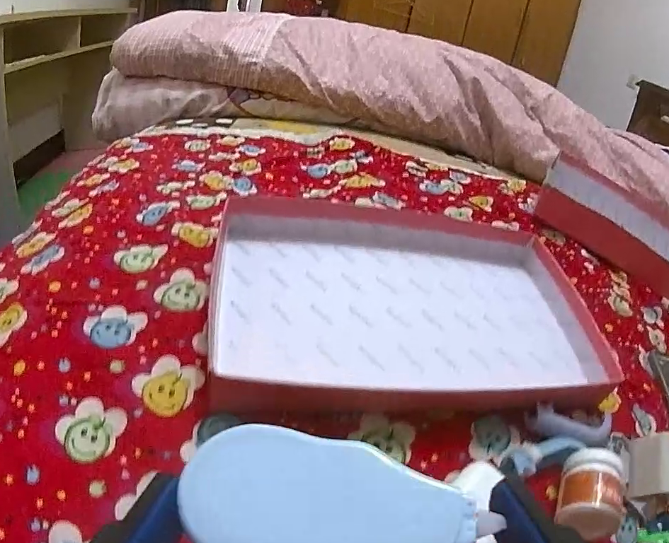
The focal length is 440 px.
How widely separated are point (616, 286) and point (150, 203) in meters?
0.52

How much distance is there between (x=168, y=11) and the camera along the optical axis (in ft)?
8.34

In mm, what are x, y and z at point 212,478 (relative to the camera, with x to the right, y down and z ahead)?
(-31, 51, 97)

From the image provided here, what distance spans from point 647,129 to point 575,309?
89.02 inches

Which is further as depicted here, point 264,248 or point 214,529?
point 264,248

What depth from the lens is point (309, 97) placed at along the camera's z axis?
75.6cm

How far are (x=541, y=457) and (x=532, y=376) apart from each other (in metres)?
0.08

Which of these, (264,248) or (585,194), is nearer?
(264,248)

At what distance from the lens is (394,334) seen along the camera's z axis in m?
0.29

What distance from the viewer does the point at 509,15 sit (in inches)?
97.83

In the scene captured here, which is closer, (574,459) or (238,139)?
(574,459)

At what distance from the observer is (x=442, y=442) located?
0.750ft

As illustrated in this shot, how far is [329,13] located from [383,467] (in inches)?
130.36

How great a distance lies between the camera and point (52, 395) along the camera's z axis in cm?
20.0

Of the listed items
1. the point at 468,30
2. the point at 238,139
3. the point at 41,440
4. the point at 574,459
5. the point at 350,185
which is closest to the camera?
the point at 41,440

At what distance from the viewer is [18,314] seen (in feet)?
0.79

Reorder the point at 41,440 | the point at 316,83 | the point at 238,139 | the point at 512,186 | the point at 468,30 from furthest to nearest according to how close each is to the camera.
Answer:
the point at 468,30, the point at 316,83, the point at 512,186, the point at 238,139, the point at 41,440

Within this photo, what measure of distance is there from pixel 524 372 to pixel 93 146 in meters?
2.27

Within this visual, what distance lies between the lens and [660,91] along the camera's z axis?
1725 millimetres

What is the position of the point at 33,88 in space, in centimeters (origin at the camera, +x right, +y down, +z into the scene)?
(-120.4, -83.1, 136.0)

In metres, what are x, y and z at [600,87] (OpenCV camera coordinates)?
(1.698, -1.313, 2.286)

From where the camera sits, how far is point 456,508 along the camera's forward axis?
9.0 cm

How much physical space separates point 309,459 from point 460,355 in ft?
0.67
